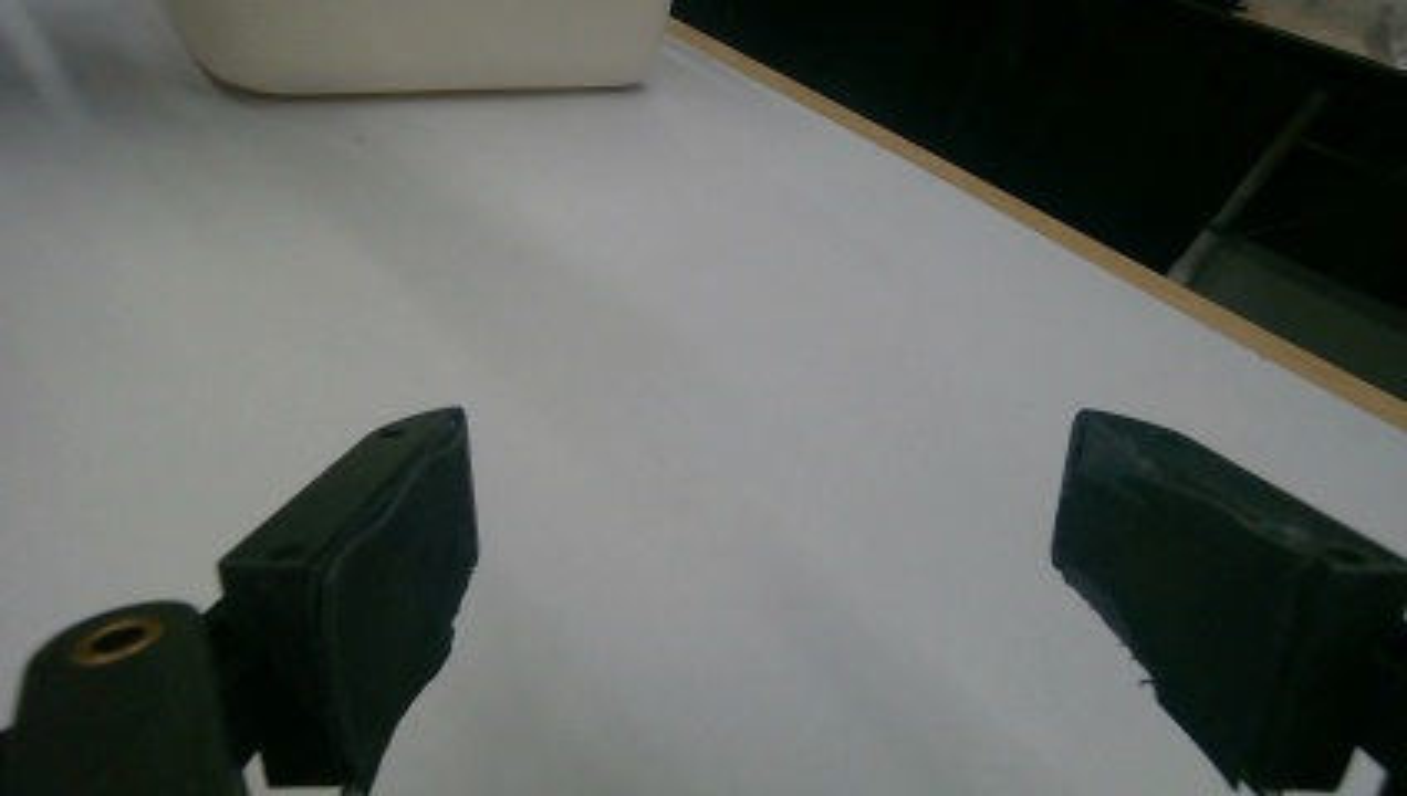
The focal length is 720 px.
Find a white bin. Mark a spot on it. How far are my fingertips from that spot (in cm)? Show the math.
Where the fingertips would meet: at (759, 439), depth ≈ 11.2 cm
White bin: at (277, 44), depth ≈ 30.5 cm
Ahead = object depth - fingertip depth = 30.5 - 11.2 = 19.3 cm
Right of the fingertips ≈ -19.0 cm
Down from the fingertips ≈ -15.7 cm
Total distance = sqrt(ahead^2 + right^2 + down^2) = sqrt(19.3^2 + (-19.0)^2 + (-15.7)^2) = 31.3 cm
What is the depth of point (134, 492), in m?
0.162
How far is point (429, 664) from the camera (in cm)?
8.0
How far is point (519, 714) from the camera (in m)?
0.144
